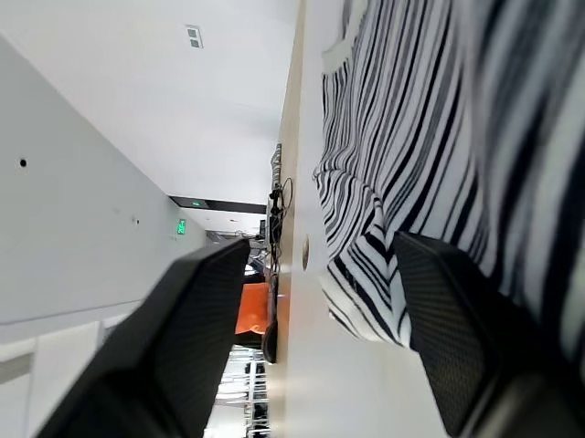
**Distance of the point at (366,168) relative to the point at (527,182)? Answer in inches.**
3.7 in

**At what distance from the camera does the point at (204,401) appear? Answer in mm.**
68 mm

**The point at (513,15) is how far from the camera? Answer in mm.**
81 mm

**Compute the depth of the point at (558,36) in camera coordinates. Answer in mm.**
68 mm

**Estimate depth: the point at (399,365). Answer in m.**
0.134 m

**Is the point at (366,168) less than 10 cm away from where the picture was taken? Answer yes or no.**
no

